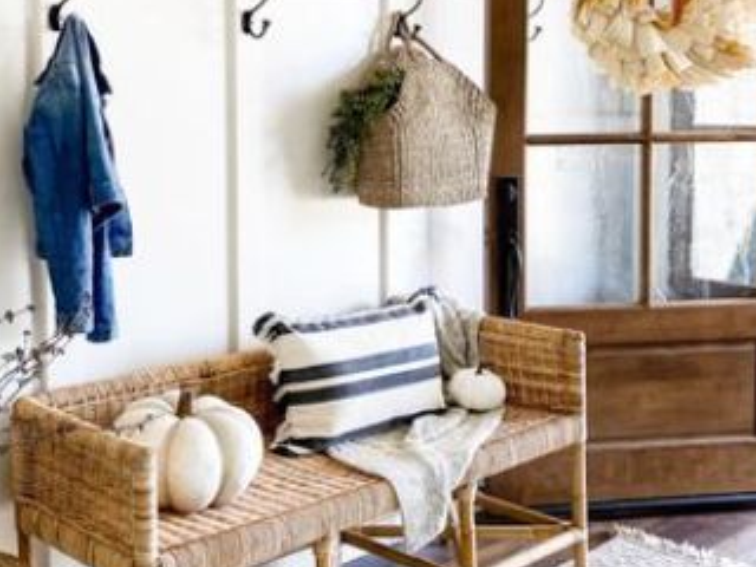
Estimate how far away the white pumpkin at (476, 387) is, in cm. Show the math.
Edge pixels: (446, 390), (506, 390)
Actual size ≈ 14.2 cm
Size in the image = 506 - 446 = 60 px
Focal length ≈ 1170 px
Depth = focal length · actual size / size in the image = 1170 · 14.2 / 60 = 276.9 cm
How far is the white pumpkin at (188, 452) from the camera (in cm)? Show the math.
Edge pixels: (115, 432), (262, 432)
Actual size ≈ 28.4 cm
Size in the image = 262 - 115 = 147 px
Depth = focal length · actual size / size in the image = 1170 · 28.4 / 147 = 226.0 cm
